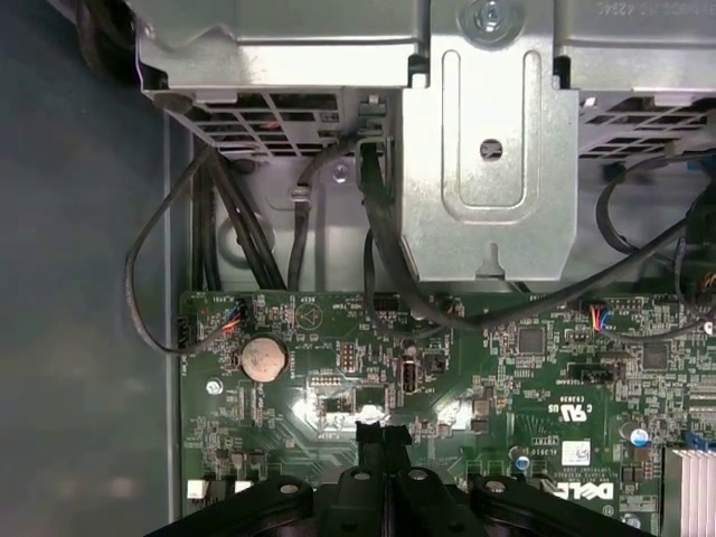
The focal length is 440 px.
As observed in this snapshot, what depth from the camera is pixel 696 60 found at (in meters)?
0.12

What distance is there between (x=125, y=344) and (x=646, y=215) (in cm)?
24.2

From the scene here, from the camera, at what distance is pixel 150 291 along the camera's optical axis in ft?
0.60

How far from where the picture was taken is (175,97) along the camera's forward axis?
0.424 feet

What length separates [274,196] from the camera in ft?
0.72

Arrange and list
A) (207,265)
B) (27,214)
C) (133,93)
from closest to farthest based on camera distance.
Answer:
(27,214), (133,93), (207,265)

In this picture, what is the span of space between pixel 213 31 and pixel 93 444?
0.13 m

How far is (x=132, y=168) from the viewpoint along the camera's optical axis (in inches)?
6.60

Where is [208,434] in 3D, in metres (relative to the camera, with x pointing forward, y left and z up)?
(0.207, 0.070, -0.076)

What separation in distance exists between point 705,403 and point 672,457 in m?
0.03

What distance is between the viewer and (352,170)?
21.4cm

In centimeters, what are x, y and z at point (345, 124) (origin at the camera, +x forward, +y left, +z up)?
(15.7, 0.5, 5.3)

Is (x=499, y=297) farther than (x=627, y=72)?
Yes

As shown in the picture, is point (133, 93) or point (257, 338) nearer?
point (133, 93)

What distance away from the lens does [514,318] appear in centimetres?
19.6

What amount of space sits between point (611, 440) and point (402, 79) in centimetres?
19.0

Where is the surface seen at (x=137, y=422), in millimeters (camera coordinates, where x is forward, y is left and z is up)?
(172, 87, -58)

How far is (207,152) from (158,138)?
0.072ft

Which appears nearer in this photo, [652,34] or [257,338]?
[652,34]

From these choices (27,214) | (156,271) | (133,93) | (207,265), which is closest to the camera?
(27,214)

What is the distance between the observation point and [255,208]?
221mm

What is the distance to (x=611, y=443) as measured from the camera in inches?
8.13

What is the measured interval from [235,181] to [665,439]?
0.24m
